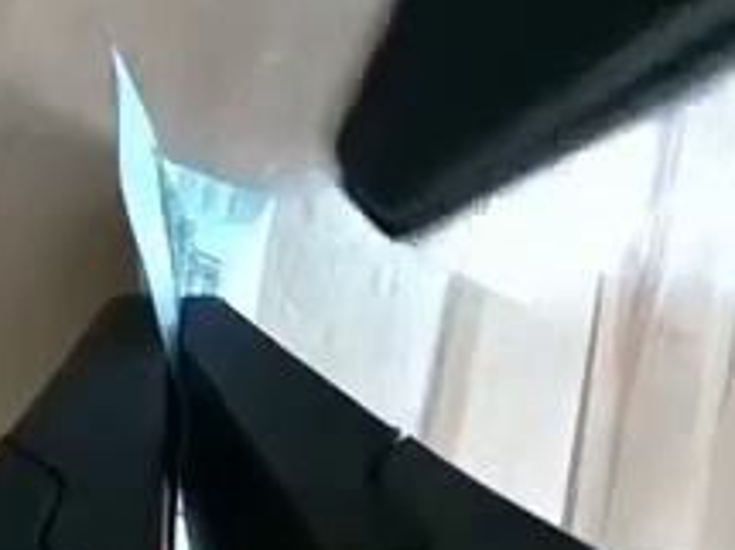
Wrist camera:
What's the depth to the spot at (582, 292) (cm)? I'd estimate 21.2 cm.
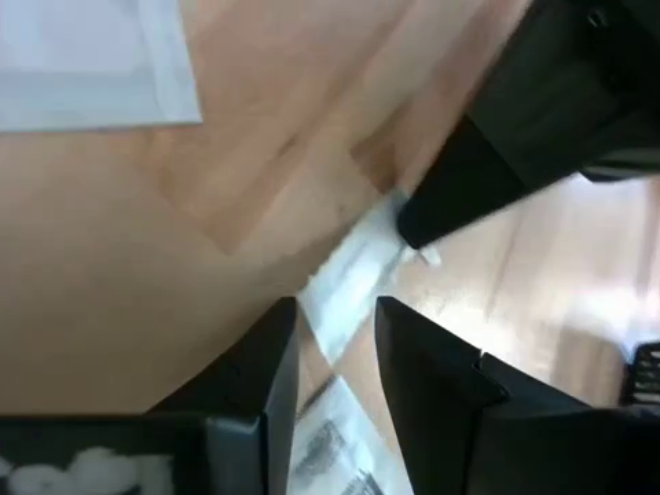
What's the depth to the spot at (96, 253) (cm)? I'd estimate 7.8 cm.
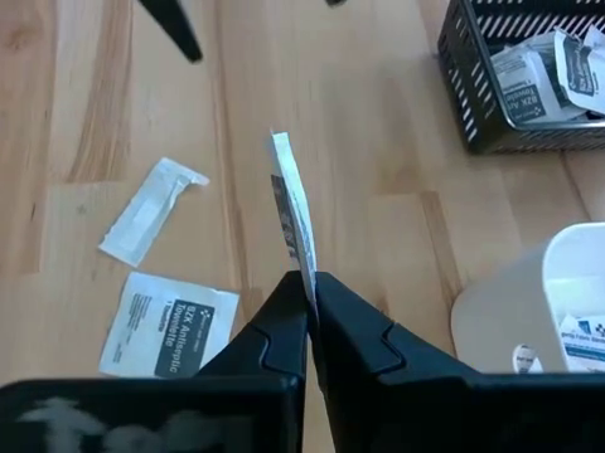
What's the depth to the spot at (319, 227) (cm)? I'd estimate 22.6 cm.
